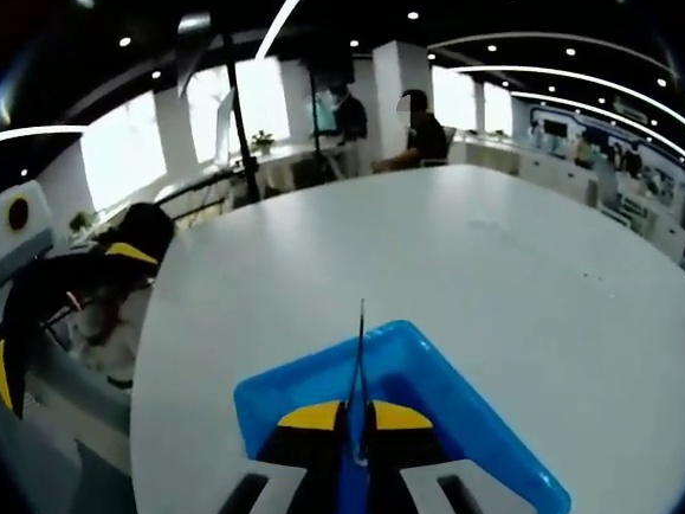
Operator: Determine whether the blue container at x=458, y=403 is positioned farther from the camera than the tweezers at x=360, y=345. (Y/N)
Robot: N
Operator: Is the point at x=557, y=351 more remote from the camera than the point at x=207, y=315? (Y/N)
Robot: N
Operator: what is distance between the blue container at x=458, y=403 and the tweezers at x=360, y=345
Report lengths in cm. No need to be exact. Number only.
Robot: 7
Operator: I'm trying to tell which is farther from the camera, the point at x=503, y=223 or the point at x=542, y=413.
Robot: point at x=503, y=223
